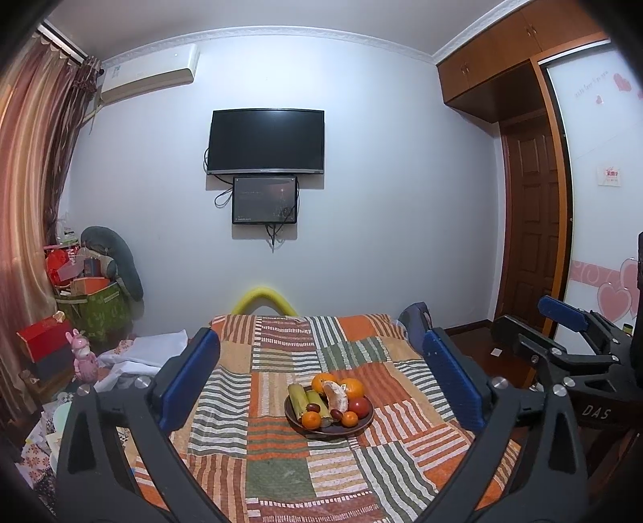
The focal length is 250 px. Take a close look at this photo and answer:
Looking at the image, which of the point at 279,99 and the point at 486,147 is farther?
the point at 486,147

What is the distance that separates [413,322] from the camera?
1.590 m

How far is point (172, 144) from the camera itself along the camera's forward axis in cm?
129.7

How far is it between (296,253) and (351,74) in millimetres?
1392

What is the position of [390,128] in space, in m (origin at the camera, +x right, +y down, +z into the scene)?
(0.489, -0.946, 1.569)

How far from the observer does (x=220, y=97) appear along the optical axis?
4.303 ft

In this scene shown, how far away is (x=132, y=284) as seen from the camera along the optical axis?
1.265 m

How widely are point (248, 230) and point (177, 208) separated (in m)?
0.507

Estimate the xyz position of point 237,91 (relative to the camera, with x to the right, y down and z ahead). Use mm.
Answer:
(-578, -1146, 1326)

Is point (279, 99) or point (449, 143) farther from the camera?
point (449, 143)

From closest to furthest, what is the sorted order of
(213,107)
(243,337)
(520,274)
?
(243,337) < (213,107) < (520,274)

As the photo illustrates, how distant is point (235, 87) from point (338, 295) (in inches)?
64.17

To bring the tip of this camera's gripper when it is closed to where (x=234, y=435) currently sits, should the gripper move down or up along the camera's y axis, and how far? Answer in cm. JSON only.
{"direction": "down", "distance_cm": 30.4}

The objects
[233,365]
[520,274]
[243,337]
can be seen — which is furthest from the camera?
[520,274]

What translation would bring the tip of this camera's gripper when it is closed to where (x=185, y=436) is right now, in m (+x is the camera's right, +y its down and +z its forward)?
(-0.261, 0.303, 0.196)

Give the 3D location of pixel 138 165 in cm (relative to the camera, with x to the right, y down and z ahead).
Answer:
(-127.3, -65.0, 125.9)

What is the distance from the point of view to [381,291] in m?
1.733

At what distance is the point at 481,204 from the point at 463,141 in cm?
58.2

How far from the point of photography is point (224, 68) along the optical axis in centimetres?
126.7

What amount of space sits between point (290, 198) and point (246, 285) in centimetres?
61.9

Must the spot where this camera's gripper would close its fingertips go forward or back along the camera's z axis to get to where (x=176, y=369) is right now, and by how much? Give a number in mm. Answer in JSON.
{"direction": "back", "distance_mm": 50}

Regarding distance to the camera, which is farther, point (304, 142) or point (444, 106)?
point (444, 106)

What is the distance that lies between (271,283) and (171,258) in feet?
2.293

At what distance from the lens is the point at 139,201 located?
130.2 cm

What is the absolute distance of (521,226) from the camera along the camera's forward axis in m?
1.613

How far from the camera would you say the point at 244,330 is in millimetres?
759

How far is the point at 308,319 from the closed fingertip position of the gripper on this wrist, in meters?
0.817
